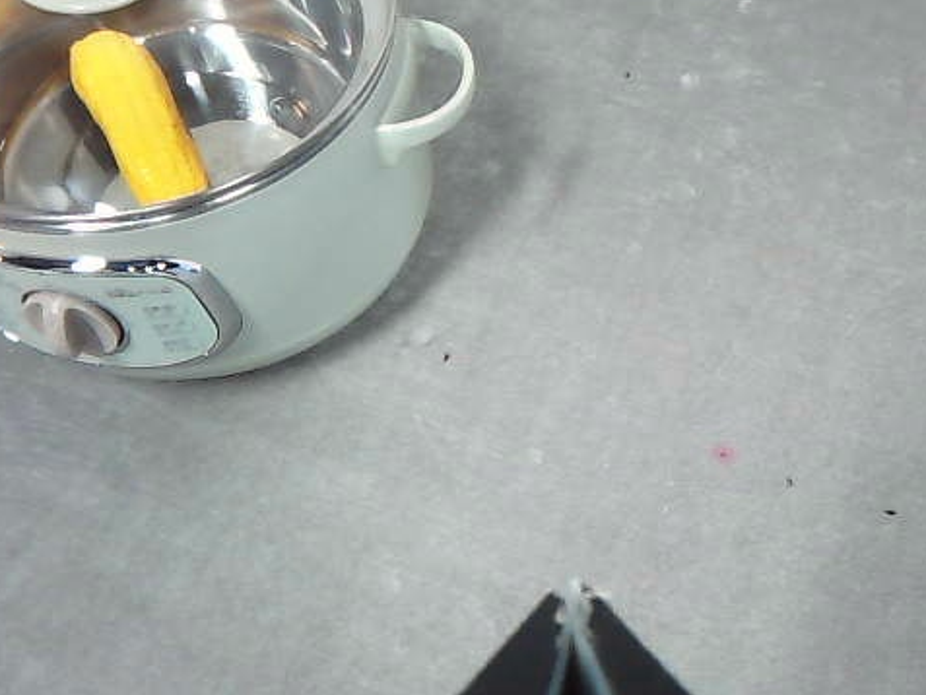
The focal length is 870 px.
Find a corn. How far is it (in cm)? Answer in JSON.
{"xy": [119, 78], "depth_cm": 43.2}
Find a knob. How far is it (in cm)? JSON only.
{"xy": [80, 330], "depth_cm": 37.5}
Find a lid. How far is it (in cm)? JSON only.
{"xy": [268, 65], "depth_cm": 49.7}
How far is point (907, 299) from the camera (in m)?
0.51
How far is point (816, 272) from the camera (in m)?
0.51
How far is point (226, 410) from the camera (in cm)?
45.8
